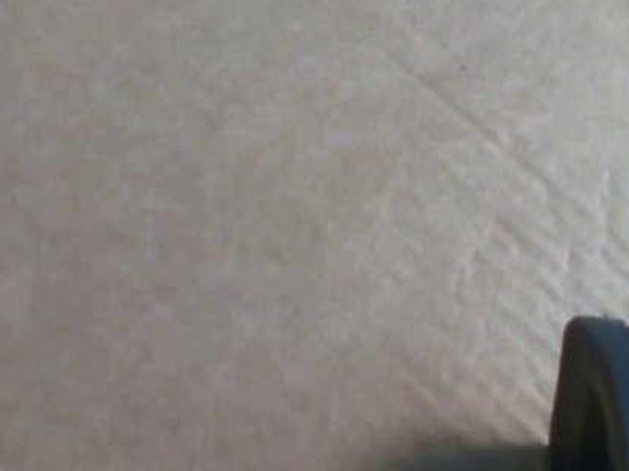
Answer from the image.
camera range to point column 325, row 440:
14.0 cm
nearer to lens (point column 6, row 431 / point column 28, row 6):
point column 6, row 431
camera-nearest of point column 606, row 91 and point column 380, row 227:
point column 380, row 227
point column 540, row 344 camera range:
15.6 cm
